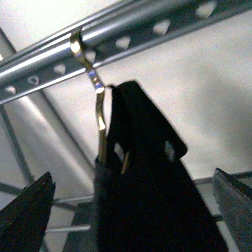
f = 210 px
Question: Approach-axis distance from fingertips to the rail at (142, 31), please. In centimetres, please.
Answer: 21.5cm

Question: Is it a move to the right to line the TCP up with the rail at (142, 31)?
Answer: yes

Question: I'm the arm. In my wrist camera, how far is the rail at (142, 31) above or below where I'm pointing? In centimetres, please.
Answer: 4.4cm up

